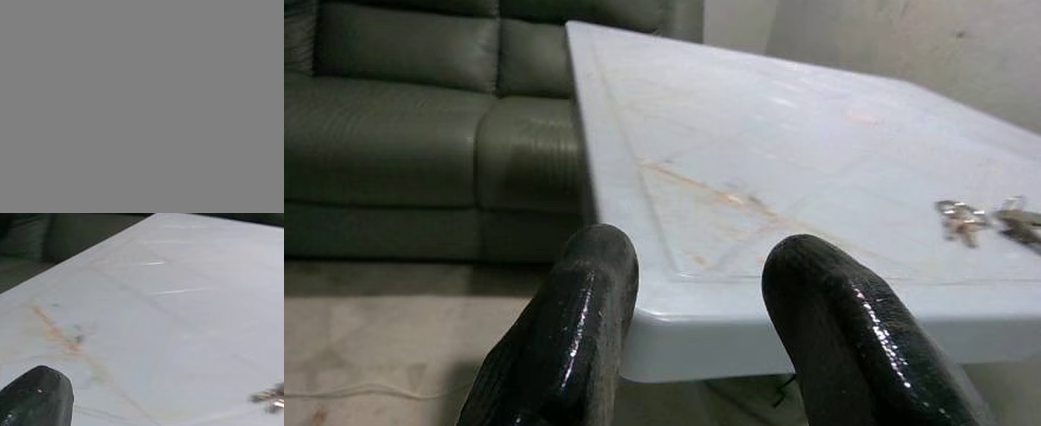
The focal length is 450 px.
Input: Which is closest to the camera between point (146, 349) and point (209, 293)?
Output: point (146, 349)
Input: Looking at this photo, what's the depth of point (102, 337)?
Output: 0.343 metres
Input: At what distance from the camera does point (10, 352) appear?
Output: 0.313 metres
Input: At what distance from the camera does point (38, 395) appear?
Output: 0.083 metres
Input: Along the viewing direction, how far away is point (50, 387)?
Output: 0.089 metres
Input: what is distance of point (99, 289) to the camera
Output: 0.447 metres
